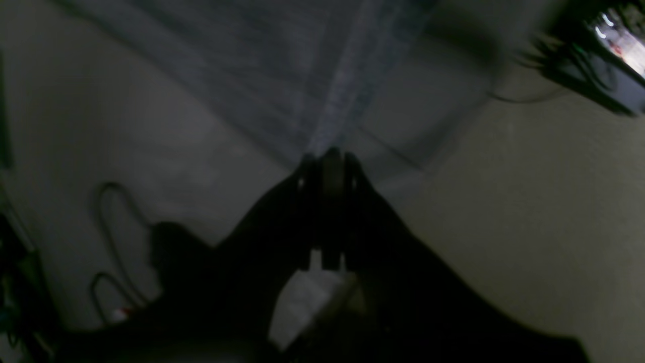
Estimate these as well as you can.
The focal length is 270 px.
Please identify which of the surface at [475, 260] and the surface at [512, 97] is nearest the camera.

the surface at [512, 97]

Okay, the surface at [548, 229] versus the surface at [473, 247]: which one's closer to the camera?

the surface at [548, 229]

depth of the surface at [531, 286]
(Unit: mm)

811 mm

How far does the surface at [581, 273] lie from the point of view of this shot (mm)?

735 mm

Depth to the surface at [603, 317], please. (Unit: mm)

740 mm

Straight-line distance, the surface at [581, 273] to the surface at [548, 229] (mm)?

147 mm

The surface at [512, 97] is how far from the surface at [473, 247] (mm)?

454 mm

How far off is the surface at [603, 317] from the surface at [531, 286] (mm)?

182 mm

